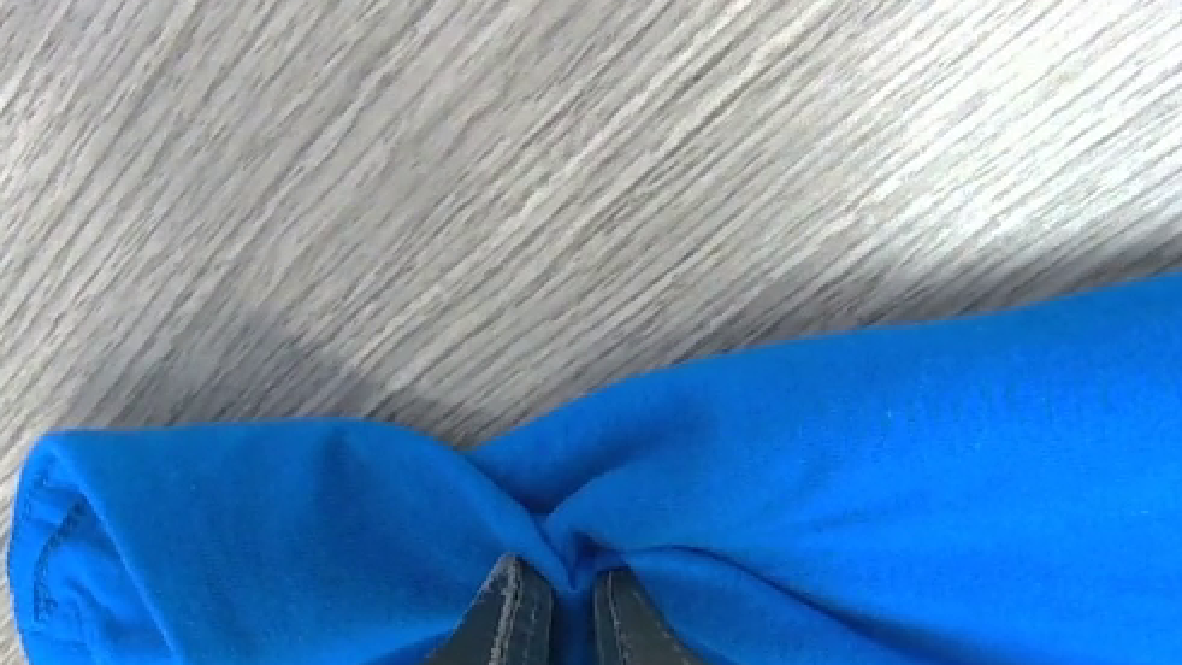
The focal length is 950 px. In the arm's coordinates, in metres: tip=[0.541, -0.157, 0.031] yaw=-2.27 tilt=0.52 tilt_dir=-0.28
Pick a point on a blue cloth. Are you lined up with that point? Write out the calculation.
Blue cloth: at (1077, 504)
Where the gripper would land: (583, 545)
Gap right in the picture ≈ 0.071 m
Gap up in the picture ≈ 0.021 m
Picture right, in the arm's axes = (cos(yaw), sin(yaw)) = (cos(-2.27), sin(-2.27)) = (-0.644, -0.765)
Picture up, in the arm's axes = (-sin(yaw), cos(yaw)) = (0.765, -0.644)
Move = gap right × picture right + gap up × picture up = 0.071 × (-0.644, -0.765) + 0.021 × (0.765, -0.644) = (-0.030, -0.068) m
New position = tip + move = (0.541, -0.157) + (-0.030, -0.068) = (0.511, -0.225) m
Distance to move = √((-0.030)² + (-0.068)²) = 0.074 m
Lined up (within 0.02 m)? 0.074 ≥ 0.02, so no
